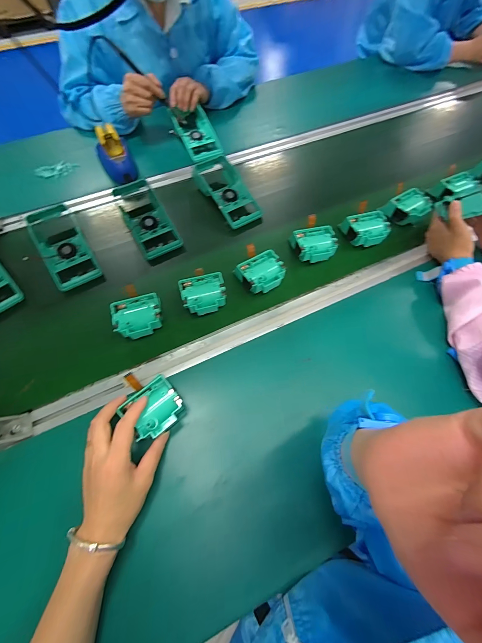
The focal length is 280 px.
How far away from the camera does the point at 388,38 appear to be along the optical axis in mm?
941

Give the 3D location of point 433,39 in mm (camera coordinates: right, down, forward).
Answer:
(608, -890, 881)

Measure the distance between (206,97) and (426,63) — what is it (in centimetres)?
75.5

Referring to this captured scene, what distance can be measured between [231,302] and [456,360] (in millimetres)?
387

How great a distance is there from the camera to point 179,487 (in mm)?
378

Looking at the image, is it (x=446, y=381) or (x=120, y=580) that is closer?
(x=120, y=580)

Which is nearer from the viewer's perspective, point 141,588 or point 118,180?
point 141,588

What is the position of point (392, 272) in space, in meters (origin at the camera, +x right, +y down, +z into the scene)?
(0.296, -0.096, 0.546)

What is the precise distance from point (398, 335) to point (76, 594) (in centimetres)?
54.3

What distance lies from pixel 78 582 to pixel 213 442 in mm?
198

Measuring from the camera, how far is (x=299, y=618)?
243mm

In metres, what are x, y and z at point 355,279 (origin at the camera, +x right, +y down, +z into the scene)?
(0.219, -0.080, 0.536)

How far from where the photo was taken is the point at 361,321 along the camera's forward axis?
1.643 ft

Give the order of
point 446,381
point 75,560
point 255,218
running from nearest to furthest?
point 75,560 < point 446,381 < point 255,218

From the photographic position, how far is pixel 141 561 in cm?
33.5

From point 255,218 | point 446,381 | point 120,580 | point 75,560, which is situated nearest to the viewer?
point 75,560

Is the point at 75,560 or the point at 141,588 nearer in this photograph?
the point at 75,560

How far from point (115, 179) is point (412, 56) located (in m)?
1.021

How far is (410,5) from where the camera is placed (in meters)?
0.839

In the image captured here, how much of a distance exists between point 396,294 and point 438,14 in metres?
1.045

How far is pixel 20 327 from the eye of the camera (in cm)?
46.7

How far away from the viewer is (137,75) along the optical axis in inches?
24.10

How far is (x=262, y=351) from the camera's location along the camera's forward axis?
0.472 meters
